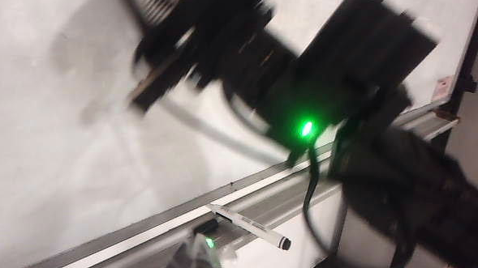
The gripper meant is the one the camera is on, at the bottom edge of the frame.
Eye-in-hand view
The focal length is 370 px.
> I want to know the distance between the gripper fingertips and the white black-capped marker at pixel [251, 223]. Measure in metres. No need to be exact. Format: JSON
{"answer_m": 0.40}
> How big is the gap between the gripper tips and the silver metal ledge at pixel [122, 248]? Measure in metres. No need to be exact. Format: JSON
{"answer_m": 0.38}
